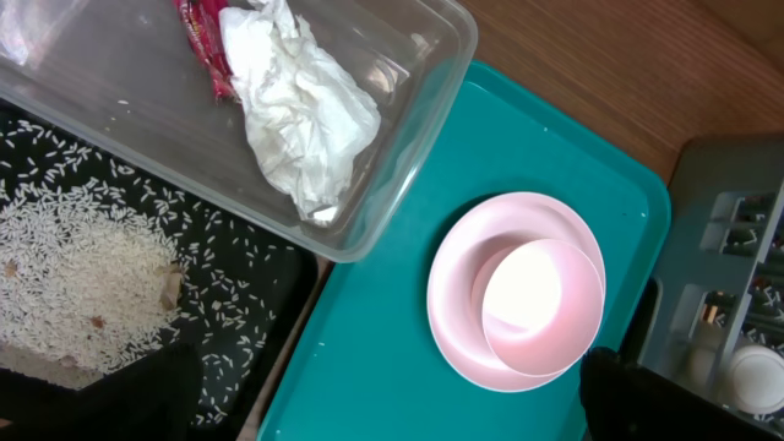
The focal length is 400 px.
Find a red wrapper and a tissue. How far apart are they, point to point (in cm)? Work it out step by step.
Red wrapper: pixel (202, 31), depth ≈ 27.2 cm
Tissue: pixel (311, 114), depth ≈ 30.1 cm
Difference across the image ≈ 8.6 cm
Depth difference = 30.1 − 27.2 = 2.9 cm
Distance = √(difference across the image² + depth difference²) = √(8.6² + 2.9²) = 9.1 cm
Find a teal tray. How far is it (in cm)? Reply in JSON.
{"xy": [371, 386], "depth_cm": 35.9}
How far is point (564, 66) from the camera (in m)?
0.399
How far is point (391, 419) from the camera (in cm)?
36.5
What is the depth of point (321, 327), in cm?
34.5
